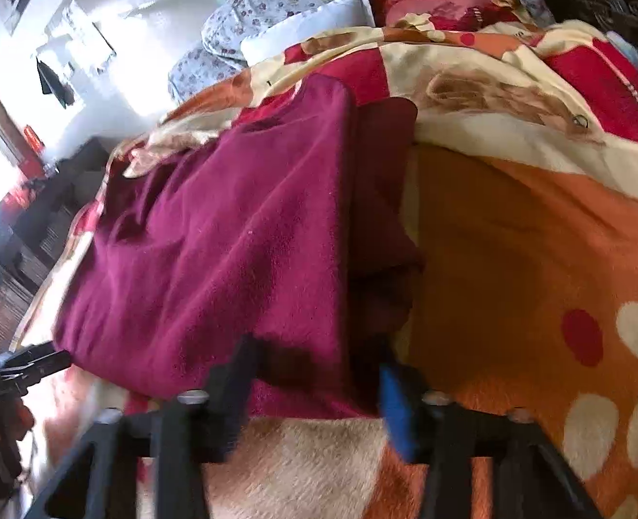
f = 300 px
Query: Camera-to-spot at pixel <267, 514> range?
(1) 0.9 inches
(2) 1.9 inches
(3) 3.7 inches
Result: 3
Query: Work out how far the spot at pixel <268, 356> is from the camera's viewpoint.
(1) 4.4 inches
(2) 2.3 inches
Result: 1
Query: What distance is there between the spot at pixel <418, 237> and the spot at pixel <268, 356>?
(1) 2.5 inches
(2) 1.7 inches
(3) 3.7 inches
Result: 3
